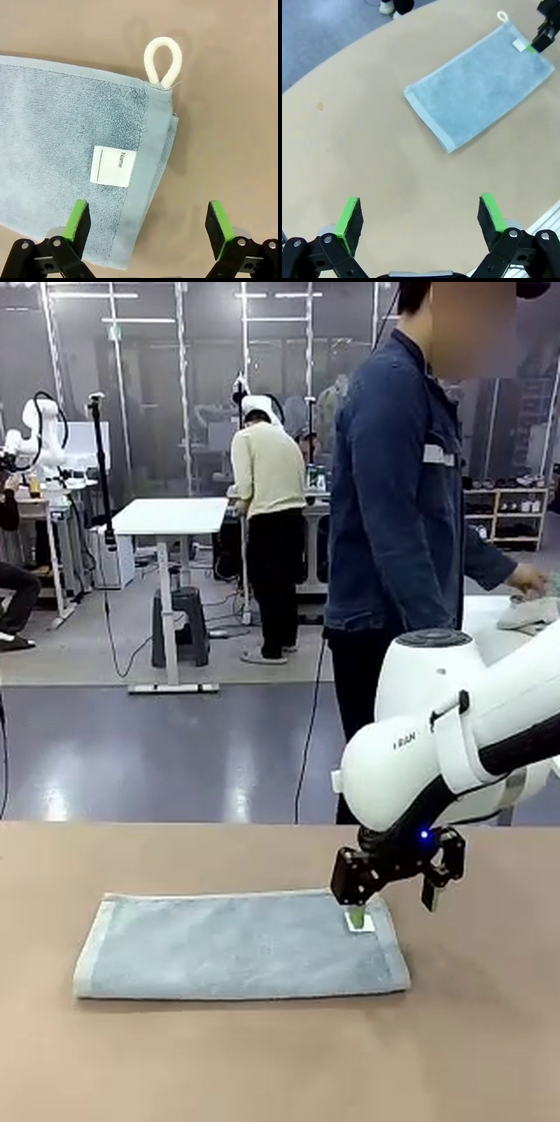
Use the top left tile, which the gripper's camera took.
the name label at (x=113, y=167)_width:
33 mm.
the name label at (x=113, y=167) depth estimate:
167 mm.
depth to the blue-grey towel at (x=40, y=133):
157 mm.
